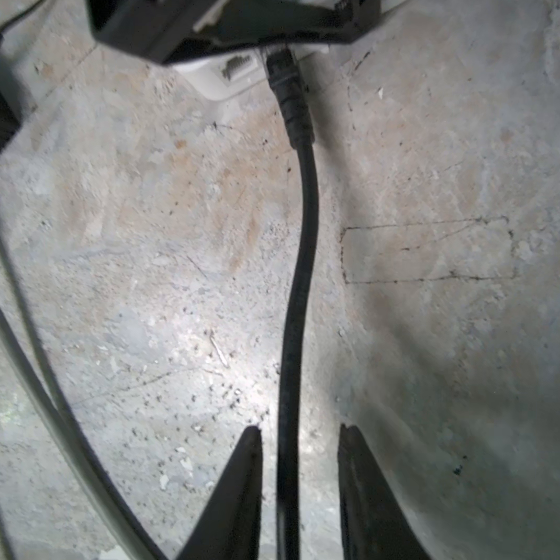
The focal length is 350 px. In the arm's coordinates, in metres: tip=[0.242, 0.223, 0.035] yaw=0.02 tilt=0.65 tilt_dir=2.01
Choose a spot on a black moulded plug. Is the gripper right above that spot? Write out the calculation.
Black moulded plug: pixel (285, 79)
Spot straight below the gripper: (295, 444)
Gap right in the image ≈ -0.008 m
Gap up in the image ≈ 0.104 m
Image right, in the arm's axes = (cos(yaw), sin(yaw)) = (cos(0.02), sin(0.02)) = (1.000, 0.020)
Image up, in the arm's axes = (-sin(yaw), cos(yaw)) = (-0.020, 1.000)
Move = gap right · image right + gap up · image up = -0.008 · (1.000, 0.020) + 0.104 · (-0.020, 1.000) = (-0.010, 0.104) m
Target = tip + move = (0.242, 0.223) + (-0.010, 0.104) = (0.232, 0.327) m
Distance to move = √((-0.010)² + 0.104²) = 0.104 m
Lined up (within 0.02 m)? 0.104 ≥ 0.02, so no
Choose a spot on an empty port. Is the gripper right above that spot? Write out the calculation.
Empty port: pixel (238, 67)
Spot straight below the gripper: (295, 444)
Gap right in the image ≈ -0.030 m
Gap up in the image ≈ 0.118 m
Image right, in the arm's axes = (cos(yaw), sin(yaw)) = (cos(0.02), sin(0.02)) = (1.000, 0.020)
Image up, in the arm's axes = (-sin(yaw), cos(yaw)) = (-0.020, 1.000)
Move = gap right · image right + gap up · image up = -0.030 · (1.000, 0.020) + 0.118 · (-0.020, 1.000) = (-0.032, 0.117) m
Target = tip + move = (0.242, 0.223) + (-0.032, 0.117) = (0.210, 0.340) m
Distance to move = √((-0.032)² + 0.117²) = 0.121 m
Lined up (within 0.02 m)? 0.121 ≥ 0.02, so no
